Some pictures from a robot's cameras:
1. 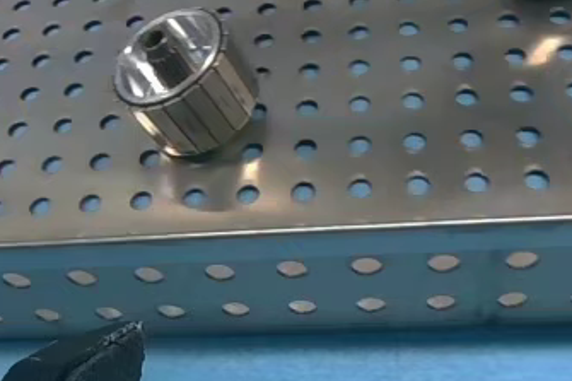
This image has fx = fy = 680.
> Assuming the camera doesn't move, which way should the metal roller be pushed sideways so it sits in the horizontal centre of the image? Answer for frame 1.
right
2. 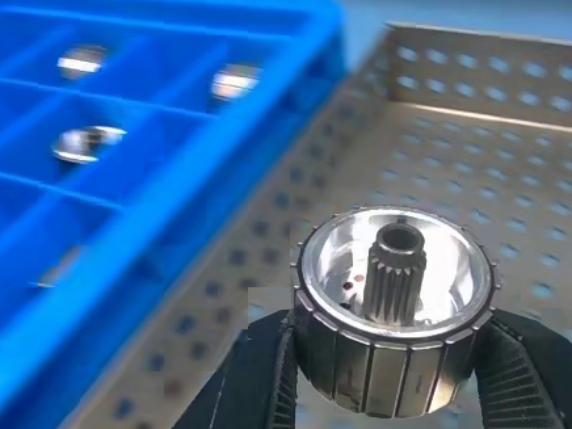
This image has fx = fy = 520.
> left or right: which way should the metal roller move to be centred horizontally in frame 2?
left
